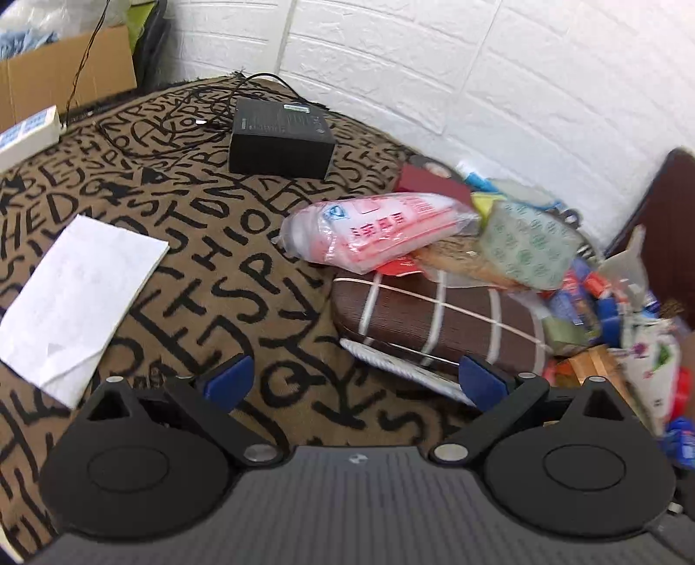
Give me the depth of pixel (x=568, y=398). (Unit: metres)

0.077m

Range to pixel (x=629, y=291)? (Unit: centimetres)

25.6cm

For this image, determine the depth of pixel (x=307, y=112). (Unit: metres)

0.279m

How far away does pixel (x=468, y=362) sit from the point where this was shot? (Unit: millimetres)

117mm

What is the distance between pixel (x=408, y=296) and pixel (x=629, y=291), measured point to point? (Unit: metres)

0.281m

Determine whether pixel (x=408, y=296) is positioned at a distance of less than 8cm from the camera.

No

